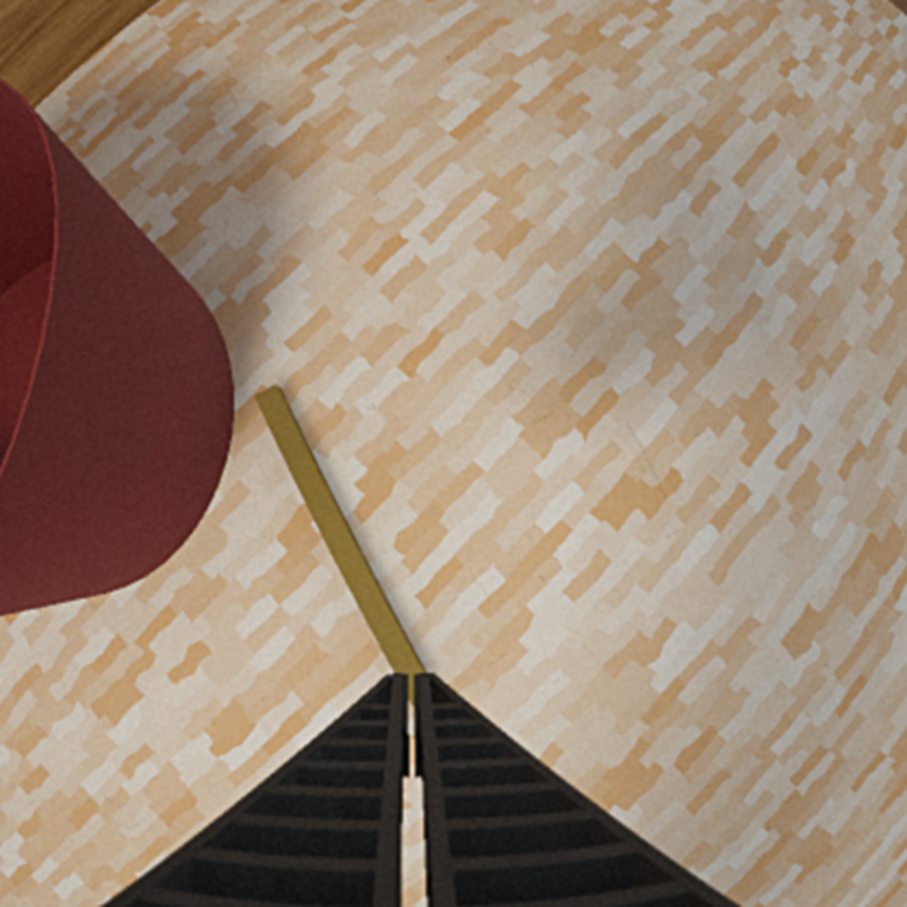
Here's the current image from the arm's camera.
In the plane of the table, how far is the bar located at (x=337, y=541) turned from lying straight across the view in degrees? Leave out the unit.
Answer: 62
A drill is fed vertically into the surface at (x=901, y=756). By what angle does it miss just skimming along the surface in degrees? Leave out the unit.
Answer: 90
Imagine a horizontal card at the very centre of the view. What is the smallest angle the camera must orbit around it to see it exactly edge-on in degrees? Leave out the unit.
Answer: 83
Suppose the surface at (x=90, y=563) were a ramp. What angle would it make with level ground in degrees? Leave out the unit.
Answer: 89
